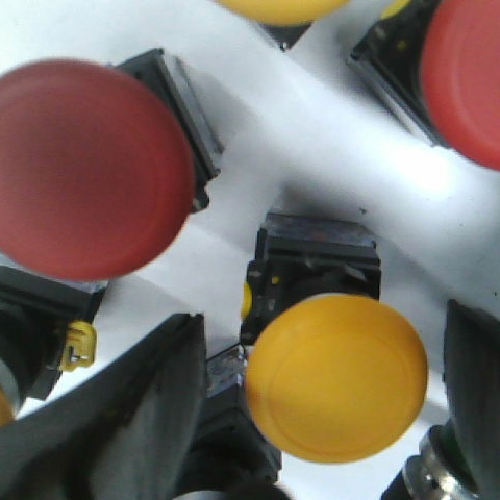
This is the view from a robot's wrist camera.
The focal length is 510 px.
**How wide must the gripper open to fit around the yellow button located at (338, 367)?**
1.5 in

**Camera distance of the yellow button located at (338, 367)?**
4.1 in

